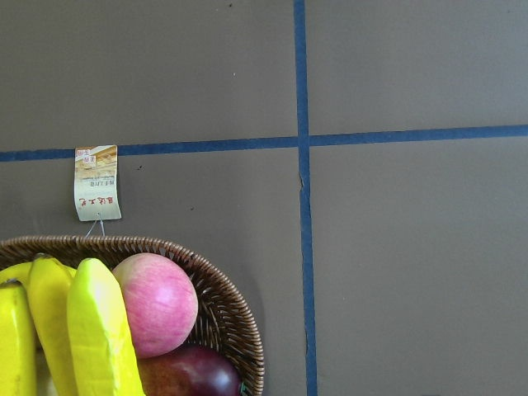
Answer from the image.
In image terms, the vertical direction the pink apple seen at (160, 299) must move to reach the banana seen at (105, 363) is down.
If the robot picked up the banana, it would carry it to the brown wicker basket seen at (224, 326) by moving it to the right in the frame.
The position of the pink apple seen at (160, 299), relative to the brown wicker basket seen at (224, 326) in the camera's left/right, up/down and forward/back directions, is 42 mm to the left, 44 mm up and 69 mm back.
